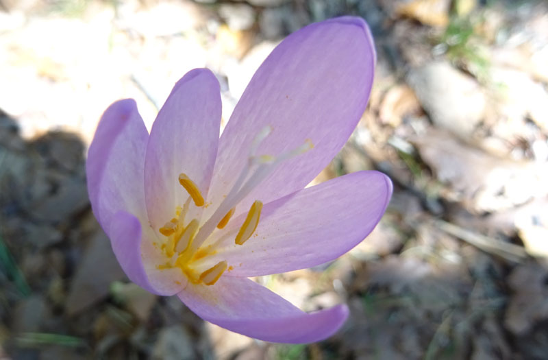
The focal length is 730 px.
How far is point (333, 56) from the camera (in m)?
0.140
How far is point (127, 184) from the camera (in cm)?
13.4
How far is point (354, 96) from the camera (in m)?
0.140
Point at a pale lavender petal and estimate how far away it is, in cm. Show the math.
Pixel: (299, 106)
Endpoints: (209, 213), (364, 22)
Size in the image = sqrt((364 - 209)^2 + (213 - 22)^2) = 246 px
Physical size: about 4.8 cm
Distance = focal length * physical size / size in the image = 730 * 4.8 / 246 = 14.2 cm
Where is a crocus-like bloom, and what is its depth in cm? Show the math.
Pixel: (243, 184)
Endpoints: (144, 286), (372, 42)
Size in the image = sqrt((372 - 144)^2 + (286 - 42)^2) = 334 px
Physical size: about 6.5 cm
Distance = focal length * physical size / size in the image = 730 * 6.5 / 334 = 14.2 cm
